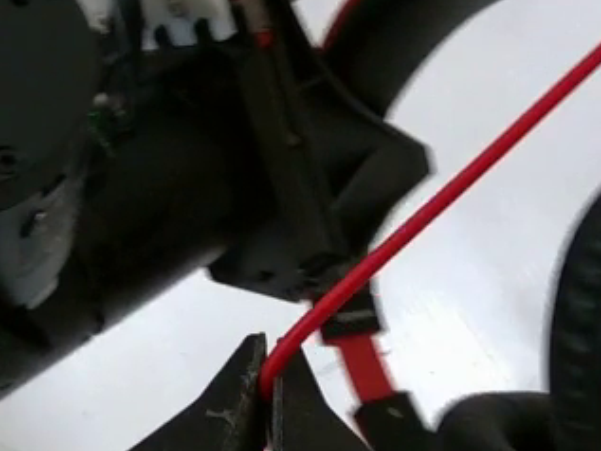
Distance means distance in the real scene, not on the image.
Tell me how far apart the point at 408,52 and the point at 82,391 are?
378 millimetres

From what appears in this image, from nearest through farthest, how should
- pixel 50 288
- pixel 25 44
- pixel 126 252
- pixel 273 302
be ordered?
pixel 25 44 → pixel 50 288 → pixel 126 252 → pixel 273 302

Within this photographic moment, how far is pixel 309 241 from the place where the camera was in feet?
0.679

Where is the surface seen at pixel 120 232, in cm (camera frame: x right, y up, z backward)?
(-4.6, -0.2, -19.1)

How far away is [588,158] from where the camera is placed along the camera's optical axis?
1.476 feet

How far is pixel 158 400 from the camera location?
48.6cm

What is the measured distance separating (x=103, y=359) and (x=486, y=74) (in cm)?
33.2

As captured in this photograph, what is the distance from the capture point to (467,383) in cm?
40.9

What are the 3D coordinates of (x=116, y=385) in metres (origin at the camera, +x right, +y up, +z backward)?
(-0.126, -0.110, -0.507)

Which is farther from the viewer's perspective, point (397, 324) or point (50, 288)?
point (397, 324)

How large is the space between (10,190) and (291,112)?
9.9 cm

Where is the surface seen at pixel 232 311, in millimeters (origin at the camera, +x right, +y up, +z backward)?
(-46, -58, -499)

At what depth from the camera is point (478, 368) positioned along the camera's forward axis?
0.411 meters

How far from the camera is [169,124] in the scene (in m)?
0.204

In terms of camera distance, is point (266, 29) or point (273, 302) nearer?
point (266, 29)

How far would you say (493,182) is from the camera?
1.536 ft

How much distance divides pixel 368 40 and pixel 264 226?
68 millimetres

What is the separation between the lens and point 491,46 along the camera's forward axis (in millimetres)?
526

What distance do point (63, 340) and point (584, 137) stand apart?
372 mm

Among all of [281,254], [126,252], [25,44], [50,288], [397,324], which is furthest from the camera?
[397,324]

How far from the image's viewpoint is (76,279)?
18.2cm

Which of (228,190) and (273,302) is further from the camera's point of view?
(273,302)

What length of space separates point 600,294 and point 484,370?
273 mm
